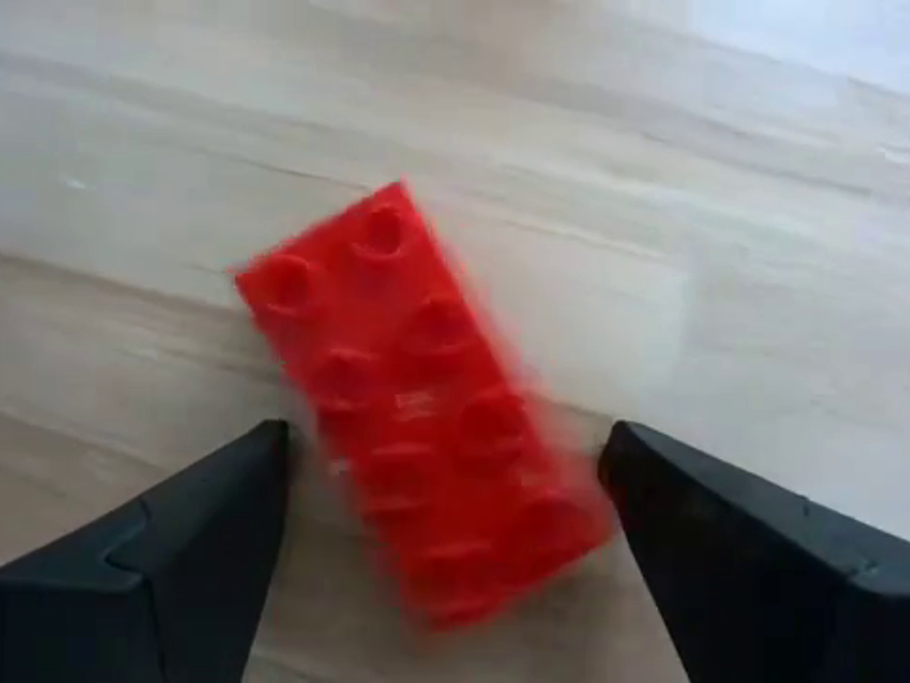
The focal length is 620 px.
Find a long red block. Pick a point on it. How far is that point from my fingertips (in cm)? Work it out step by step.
Where the fingertips would meet: pixel (461, 454), depth ≈ 11.0 cm
Long red block: pixel (429, 452), depth ≈ 9.2 cm
Ahead = object depth − fingertip depth = 9.2 − 11.0 = -1.8 cm
Right of the fingertips ≈ -0.6 cm
Down from the fingertips ≈ -0.3 cm
Distance = √(ahead² + right² + down²) = √((-1.8)² + (-0.6)² + (-0.3)²) = 1.9 cm
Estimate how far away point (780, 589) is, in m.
0.067
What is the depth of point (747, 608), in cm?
7.2
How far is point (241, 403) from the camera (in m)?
0.113
